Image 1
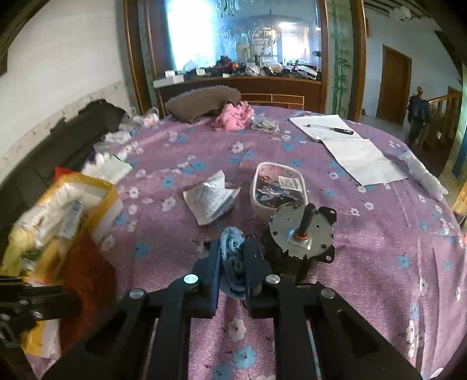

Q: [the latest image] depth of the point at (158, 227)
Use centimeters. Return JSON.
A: {"result_cm": 21.8}
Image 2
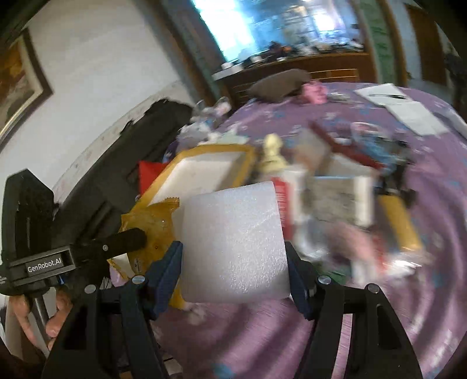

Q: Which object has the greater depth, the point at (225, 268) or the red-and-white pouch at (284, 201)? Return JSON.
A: {"result": "red-and-white pouch at (284, 201)"}
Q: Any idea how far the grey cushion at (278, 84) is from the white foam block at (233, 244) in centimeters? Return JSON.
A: {"result_cm": 62.7}
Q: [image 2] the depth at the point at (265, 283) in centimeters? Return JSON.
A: {"result_cm": 9.1}
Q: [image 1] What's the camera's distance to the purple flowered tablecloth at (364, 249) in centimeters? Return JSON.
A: {"result_cm": 16.6}
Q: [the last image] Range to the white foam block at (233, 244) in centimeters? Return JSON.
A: {"result_cm": 10.3}
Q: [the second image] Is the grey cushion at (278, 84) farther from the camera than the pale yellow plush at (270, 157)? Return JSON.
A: {"result": true}
